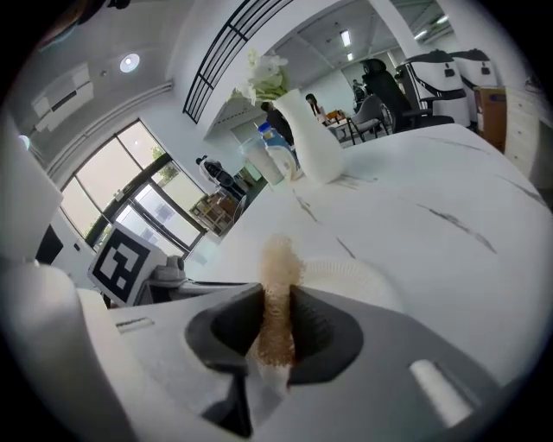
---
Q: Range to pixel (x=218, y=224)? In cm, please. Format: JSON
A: {"value_cm": 282.5}
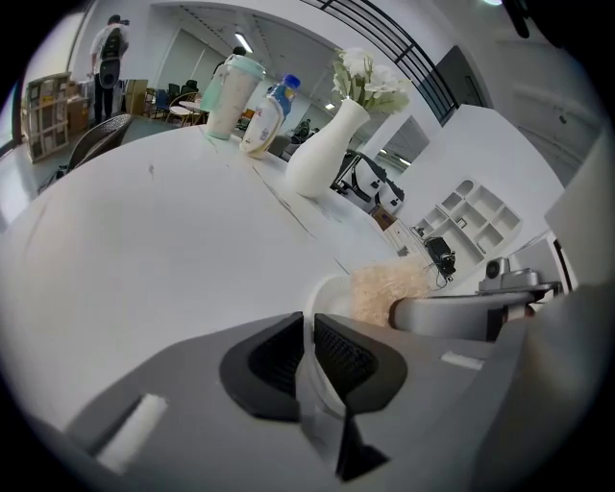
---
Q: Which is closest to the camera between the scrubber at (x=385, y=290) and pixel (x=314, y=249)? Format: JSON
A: {"value": "scrubber at (x=385, y=290)"}
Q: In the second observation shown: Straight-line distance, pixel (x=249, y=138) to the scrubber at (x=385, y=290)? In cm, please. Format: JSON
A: {"value_cm": 35.4}
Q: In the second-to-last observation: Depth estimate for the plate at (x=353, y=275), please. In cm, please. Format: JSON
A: {"value_cm": 11.6}
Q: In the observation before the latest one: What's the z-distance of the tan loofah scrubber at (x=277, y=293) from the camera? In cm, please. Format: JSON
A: {"value_cm": 8.8}
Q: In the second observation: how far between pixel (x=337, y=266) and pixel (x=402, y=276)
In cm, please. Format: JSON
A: {"value_cm": 10.6}
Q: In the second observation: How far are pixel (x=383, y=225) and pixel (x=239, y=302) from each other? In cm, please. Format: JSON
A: {"value_cm": 248.3}
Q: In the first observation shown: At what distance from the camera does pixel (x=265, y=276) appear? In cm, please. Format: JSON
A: {"value_cm": 9.3}
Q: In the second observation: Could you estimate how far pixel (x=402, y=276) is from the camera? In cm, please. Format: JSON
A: {"value_cm": 9.3}
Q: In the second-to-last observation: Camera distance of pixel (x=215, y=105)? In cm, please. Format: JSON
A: {"value_cm": 252.4}
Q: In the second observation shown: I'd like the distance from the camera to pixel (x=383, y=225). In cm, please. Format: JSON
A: {"value_cm": 218.9}
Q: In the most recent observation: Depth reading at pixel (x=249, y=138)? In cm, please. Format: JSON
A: {"value_cm": 25.9}
